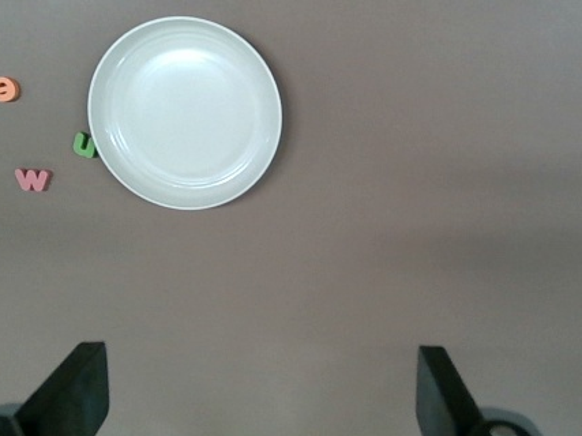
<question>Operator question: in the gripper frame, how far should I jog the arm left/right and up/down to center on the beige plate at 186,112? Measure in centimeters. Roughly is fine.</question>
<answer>11 centimeters left, 7 centimeters up</answer>
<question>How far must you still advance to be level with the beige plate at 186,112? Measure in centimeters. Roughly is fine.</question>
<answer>around 41 centimeters</answer>
